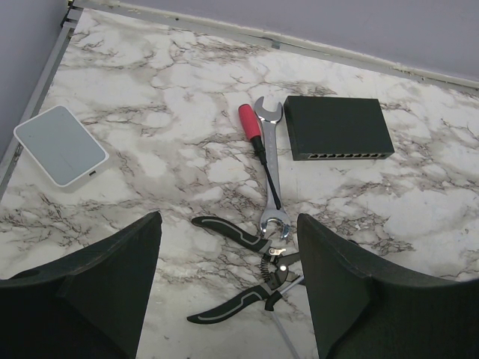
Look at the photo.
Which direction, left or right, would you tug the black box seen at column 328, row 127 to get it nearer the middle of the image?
Left.
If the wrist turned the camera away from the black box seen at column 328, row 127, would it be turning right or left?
Left.
